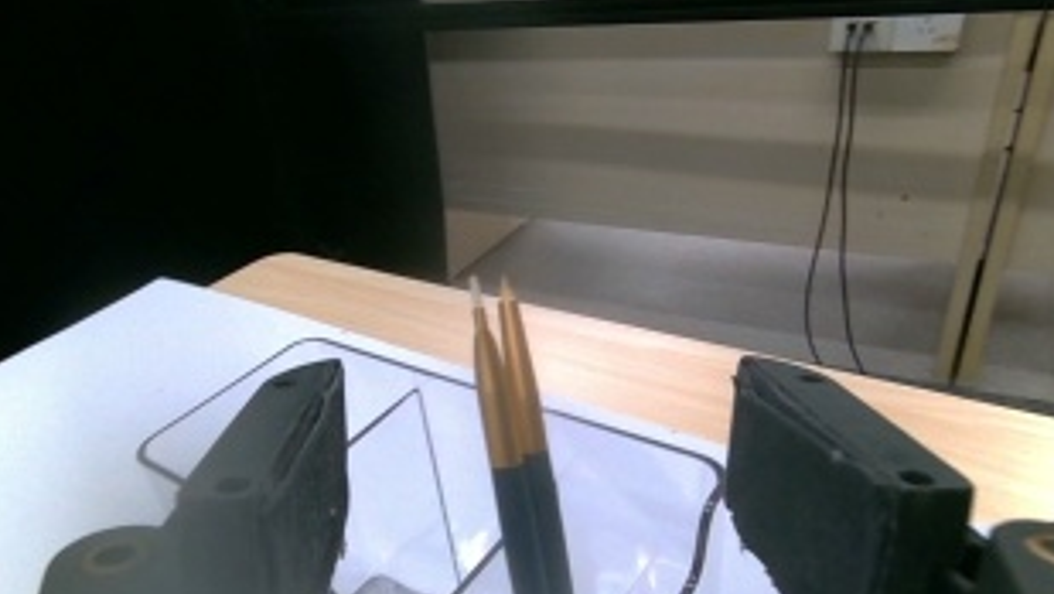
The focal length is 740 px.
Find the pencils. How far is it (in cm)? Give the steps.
Position in the image: (530, 510)
Edges: (498, 512), (558, 501)
Size in the image = sqrt((558 - 498)**2 + (512 - 501)**2) = 61 px
Real size ~ 1.4 cm
Distance = focal length * real size / size in the image = 740 * 1.4 / 61 = 17.0 cm
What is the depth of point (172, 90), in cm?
133.8
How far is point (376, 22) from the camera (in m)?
1.227
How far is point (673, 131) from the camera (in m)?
1.368
